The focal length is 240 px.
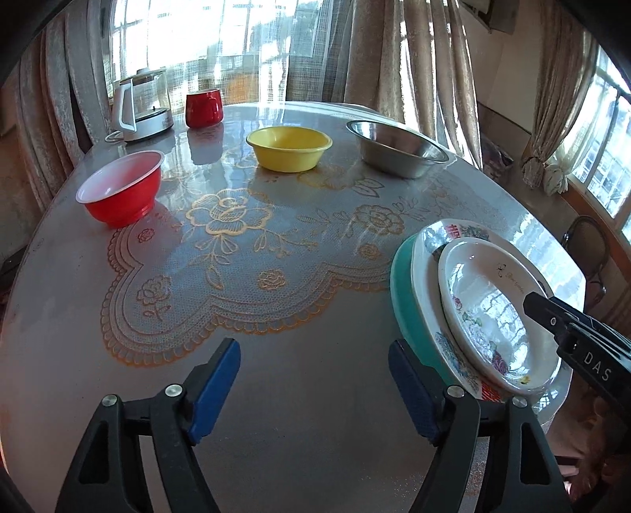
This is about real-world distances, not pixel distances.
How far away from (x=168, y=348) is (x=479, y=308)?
23.3 cm

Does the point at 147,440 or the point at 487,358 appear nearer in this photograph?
the point at 147,440

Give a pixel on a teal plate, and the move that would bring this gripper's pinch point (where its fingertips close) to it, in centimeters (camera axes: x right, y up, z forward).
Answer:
[402, 292], offset (5.9, 2.3, 2.3)

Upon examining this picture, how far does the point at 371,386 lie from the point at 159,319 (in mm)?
151

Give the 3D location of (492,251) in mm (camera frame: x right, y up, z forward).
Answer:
(174, 23, 188)

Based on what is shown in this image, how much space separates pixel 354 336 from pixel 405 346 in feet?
0.207

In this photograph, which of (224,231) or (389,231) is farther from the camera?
(389,231)

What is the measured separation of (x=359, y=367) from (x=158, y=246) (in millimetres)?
196

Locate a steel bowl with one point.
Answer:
(396, 147)

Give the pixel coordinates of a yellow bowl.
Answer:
(290, 147)

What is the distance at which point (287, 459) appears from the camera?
0.337ft

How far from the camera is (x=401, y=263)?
172mm

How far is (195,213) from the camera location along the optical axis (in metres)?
0.224

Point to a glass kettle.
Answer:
(141, 104)

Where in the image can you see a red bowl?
(120,189)

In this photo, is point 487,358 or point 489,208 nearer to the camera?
point 487,358

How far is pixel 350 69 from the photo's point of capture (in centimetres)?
73.4

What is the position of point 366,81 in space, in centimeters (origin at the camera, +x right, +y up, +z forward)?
(23.0, 83.2, 78.1)

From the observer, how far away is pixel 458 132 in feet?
3.254

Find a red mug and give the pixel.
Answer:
(204,107)

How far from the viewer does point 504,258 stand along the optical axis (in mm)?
186

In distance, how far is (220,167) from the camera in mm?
292

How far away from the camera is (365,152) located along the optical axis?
319 mm
